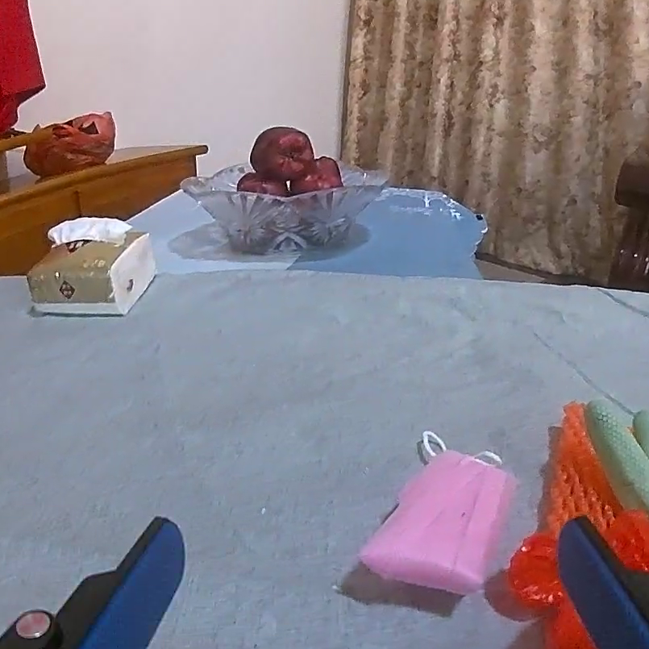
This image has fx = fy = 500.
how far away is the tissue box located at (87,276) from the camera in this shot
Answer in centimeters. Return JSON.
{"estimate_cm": 39.9}

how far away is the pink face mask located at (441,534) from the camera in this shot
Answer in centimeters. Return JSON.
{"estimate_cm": 18.8}

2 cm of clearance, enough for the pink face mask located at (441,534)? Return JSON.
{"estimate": false}

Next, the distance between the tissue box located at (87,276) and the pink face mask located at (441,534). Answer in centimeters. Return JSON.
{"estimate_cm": 39.6}

